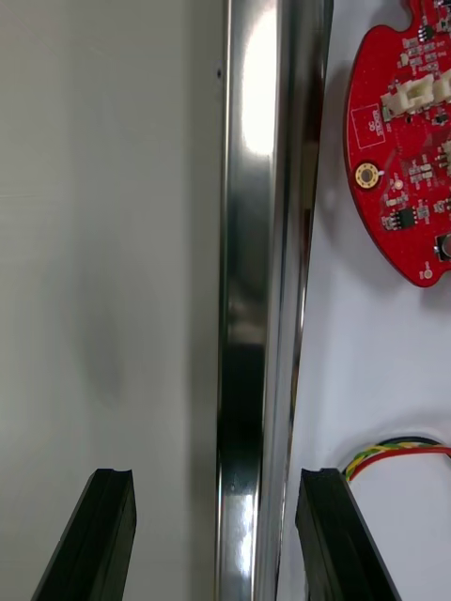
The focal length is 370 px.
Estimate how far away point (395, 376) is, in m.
0.118
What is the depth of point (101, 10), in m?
0.097
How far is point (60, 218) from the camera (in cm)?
11.0
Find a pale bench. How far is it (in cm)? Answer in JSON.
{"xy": [104, 234], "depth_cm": 11.0}
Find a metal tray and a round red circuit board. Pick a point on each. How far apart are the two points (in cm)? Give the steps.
Metal tray: pixel (254, 281), depth: about 8.2 cm
Round red circuit board: pixel (404, 142), depth: about 9.1 cm
Offset across the image: about 5.2 cm
Depth offset = 9.1 - 8.2 = 0.9 cm
Straight-line distance = sqrt(offset across the image^2 + depth offset^2) = sqrt(5.2^2 + 0.9^2) = 5.3 cm
